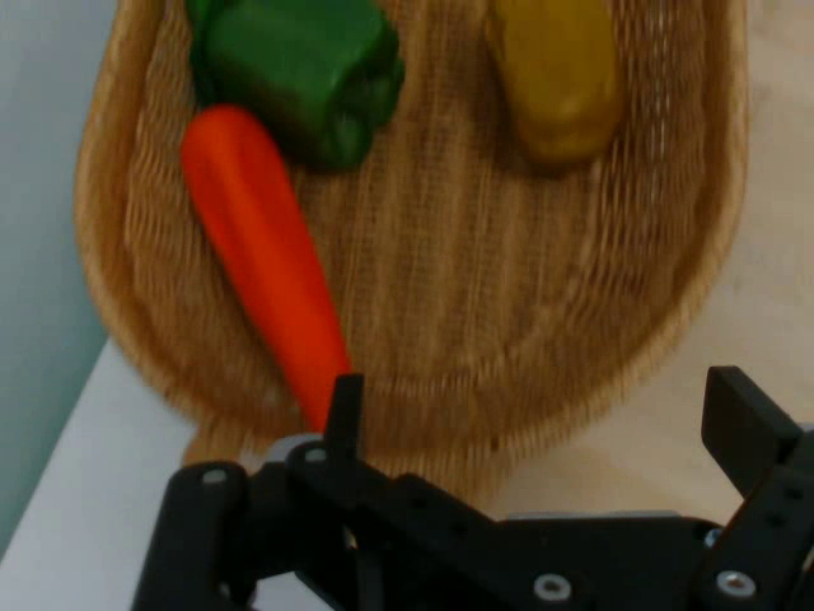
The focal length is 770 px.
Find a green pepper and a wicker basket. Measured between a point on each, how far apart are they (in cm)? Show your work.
Green pepper: pixel (314, 66), depth: about 32.9 cm
Wicker basket: pixel (506, 295), depth: about 34.7 cm
Offset across the image: about 12.9 cm
Depth offset = 34.7 - 32.9 = 1.8 cm
Total distance = sqrt(offset across the image^2 + depth offset^2) = sqrt(12.9^2 + 1.8^2) = 13.0 cm
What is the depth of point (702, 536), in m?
0.115
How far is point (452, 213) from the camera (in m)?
0.365
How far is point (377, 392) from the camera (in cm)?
33.7
